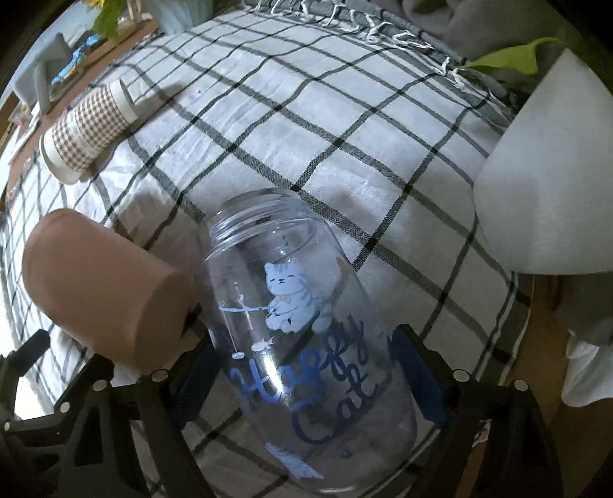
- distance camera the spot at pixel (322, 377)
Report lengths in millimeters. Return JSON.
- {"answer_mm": 74}
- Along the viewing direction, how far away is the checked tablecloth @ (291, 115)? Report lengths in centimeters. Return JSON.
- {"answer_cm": 15.8}
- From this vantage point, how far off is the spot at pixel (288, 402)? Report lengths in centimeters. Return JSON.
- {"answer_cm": 7.1}
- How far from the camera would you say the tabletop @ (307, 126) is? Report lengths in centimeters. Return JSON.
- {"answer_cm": 15.7}
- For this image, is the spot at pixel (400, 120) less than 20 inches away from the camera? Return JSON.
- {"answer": true}
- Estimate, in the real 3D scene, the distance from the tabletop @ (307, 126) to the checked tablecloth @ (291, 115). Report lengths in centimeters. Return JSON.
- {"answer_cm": 1.8}
